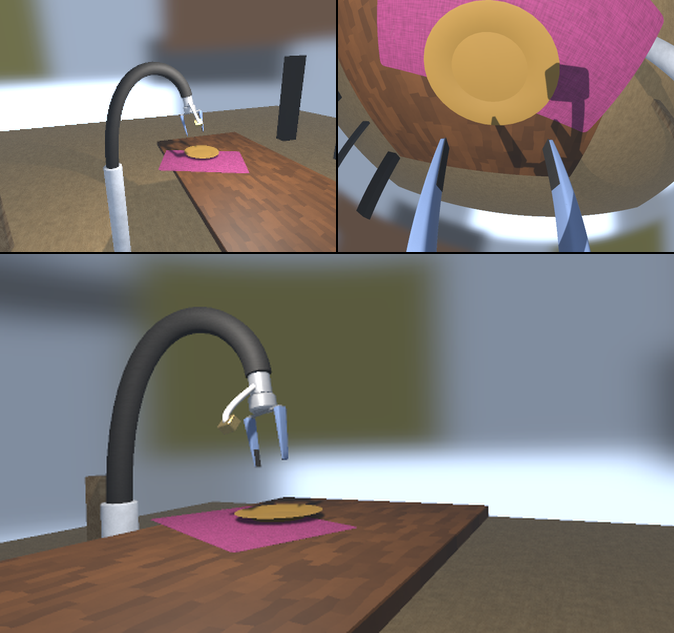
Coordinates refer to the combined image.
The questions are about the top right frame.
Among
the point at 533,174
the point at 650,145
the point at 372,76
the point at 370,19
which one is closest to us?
the point at 370,19

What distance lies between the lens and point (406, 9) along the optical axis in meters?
0.14

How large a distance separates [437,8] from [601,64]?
23.7 cm

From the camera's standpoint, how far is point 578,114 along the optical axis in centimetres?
23.9

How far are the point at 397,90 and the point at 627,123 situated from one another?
167.6 cm

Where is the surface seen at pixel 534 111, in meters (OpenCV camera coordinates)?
(0.044, -0.022, 0.230)

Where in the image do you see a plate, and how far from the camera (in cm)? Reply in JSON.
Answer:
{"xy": [492, 62], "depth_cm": 19.2}

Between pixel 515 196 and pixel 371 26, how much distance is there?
2.95 metres

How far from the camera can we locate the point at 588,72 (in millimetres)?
185

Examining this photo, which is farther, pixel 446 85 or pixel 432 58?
pixel 446 85

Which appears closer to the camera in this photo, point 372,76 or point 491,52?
point 491,52

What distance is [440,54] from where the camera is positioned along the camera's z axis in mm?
180

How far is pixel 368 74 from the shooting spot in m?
0.22

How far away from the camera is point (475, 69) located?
0.661 feet

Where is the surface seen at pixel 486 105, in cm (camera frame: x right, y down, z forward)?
(-3.1, -3.4, 24.3)

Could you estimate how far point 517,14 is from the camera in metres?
0.14

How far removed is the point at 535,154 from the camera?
1.090 ft

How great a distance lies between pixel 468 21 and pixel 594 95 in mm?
210
